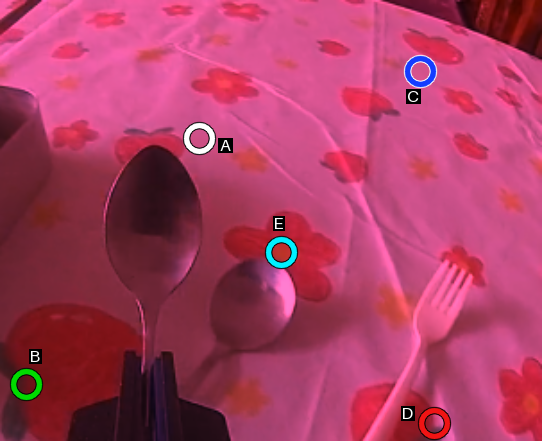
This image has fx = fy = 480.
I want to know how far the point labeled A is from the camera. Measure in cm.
34.8
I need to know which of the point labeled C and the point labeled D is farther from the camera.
point labeled C
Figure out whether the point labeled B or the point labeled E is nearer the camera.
point labeled B
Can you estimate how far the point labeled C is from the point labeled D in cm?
36.9
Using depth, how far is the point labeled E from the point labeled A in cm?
11.5
